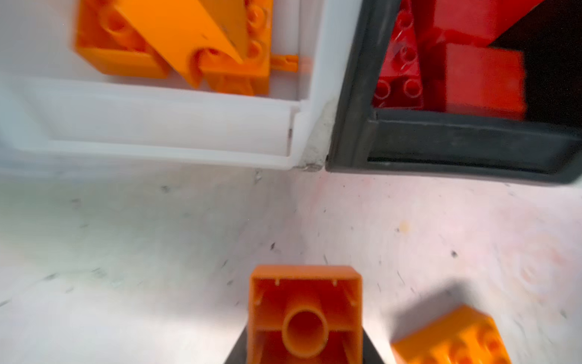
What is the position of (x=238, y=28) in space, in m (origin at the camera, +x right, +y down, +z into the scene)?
(-0.022, -0.061, 0.108)

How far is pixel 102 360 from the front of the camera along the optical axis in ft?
0.395

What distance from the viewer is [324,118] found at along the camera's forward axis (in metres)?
0.089

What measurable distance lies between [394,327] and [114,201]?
0.515ft

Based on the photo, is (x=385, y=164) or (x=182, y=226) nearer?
(x=385, y=164)

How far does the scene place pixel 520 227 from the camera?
0.465 ft

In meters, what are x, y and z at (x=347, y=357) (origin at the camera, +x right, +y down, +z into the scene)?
(0.017, 0.049, 0.073)

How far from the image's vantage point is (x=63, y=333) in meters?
0.121

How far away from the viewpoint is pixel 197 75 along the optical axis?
12.2 centimetres

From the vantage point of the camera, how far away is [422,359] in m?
0.114

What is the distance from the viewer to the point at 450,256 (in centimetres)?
13.7

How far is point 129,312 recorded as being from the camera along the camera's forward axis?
124mm

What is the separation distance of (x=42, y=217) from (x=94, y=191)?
2.5cm

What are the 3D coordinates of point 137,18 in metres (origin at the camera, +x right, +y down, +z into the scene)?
(-0.058, -0.058, 0.099)

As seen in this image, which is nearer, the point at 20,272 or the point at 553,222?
the point at 20,272

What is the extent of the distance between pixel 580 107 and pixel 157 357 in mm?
220

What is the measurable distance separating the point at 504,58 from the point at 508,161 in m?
0.046

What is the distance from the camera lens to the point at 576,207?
14.5 centimetres

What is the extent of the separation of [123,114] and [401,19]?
13.0 centimetres

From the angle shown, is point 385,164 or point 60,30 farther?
point 60,30

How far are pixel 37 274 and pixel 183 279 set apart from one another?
6.6cm
